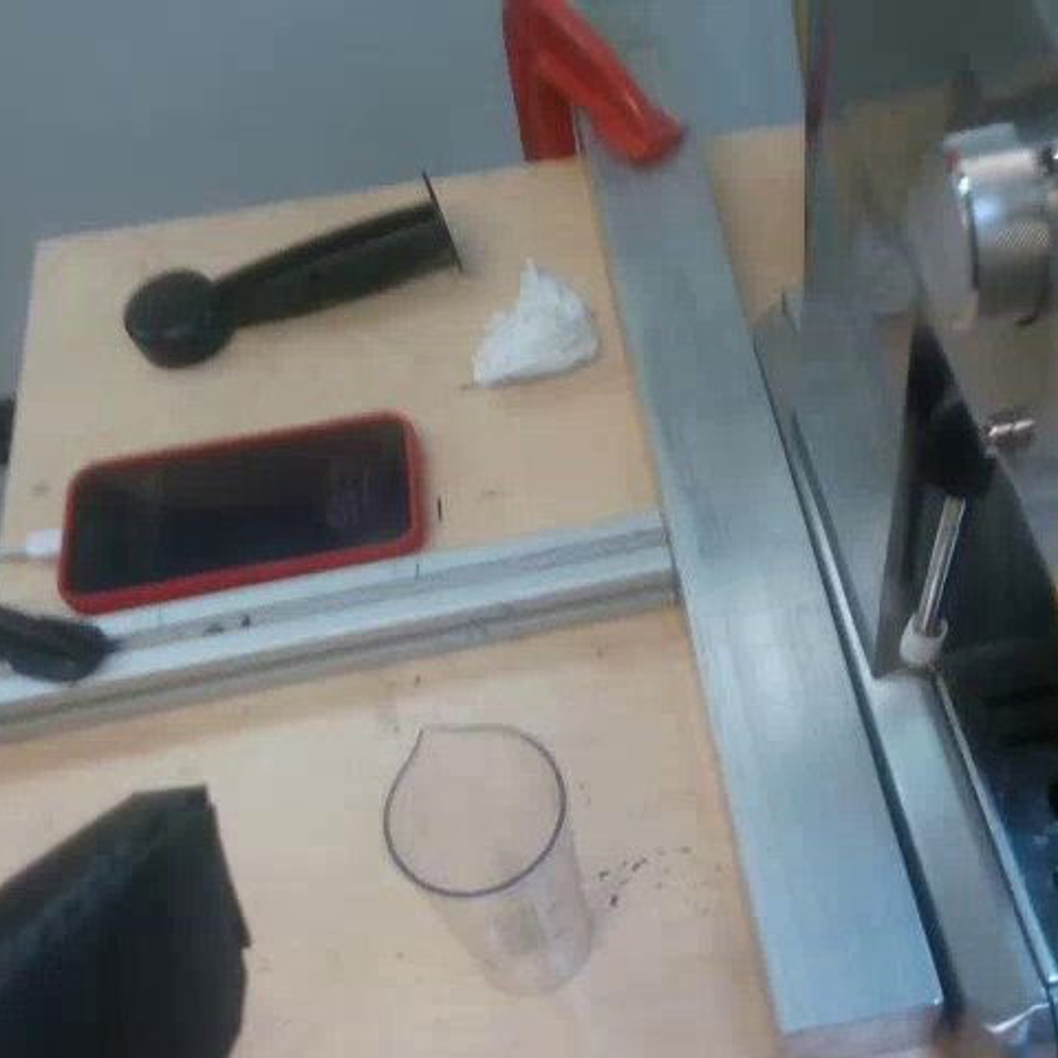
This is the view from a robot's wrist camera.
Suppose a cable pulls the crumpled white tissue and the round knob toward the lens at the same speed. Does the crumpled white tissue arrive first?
no

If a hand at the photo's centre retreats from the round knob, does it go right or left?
left

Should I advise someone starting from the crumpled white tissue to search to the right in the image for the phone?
no

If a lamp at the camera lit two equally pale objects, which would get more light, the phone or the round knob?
the round knob

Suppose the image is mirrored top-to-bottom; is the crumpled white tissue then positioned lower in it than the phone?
yes

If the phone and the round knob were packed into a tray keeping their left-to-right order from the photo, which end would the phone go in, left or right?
left

